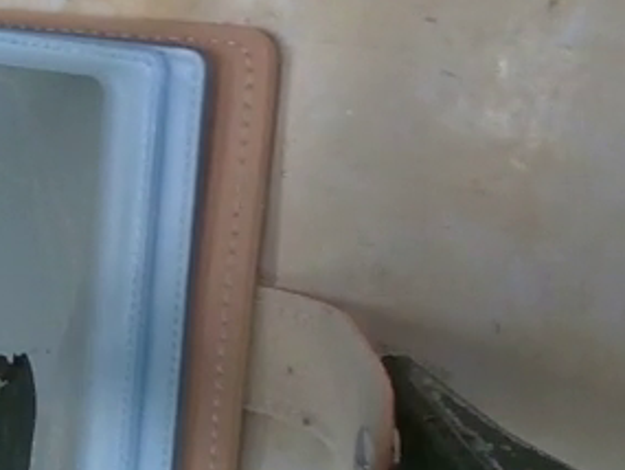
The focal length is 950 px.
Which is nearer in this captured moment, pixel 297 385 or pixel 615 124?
pixel 615 124

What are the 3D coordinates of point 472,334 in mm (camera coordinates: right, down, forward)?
(24, 15, 148)

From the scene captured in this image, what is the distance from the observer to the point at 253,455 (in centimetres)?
16.3

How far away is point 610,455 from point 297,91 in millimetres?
73

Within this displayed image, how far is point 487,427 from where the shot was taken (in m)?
0.114

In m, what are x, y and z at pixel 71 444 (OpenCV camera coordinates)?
(-0.043, 0.037, 0.164)

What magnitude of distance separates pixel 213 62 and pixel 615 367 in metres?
0.076

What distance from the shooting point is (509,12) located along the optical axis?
0.459ft

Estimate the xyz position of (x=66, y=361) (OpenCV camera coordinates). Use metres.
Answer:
(-0.043, 0.022, 0.161)

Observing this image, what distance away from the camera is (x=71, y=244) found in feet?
0.516

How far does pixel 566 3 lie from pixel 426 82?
22 millimetres

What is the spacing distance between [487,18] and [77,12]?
70mm

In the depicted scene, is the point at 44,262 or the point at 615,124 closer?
the point at 615,124

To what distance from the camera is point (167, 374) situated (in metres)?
0.159

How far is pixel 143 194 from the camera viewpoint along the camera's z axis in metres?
0.152

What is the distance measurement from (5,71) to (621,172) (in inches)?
3.84

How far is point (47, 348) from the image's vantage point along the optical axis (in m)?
0.162

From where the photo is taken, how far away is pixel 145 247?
0.154m

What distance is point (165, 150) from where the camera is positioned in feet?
0.496

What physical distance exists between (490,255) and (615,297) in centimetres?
1.8
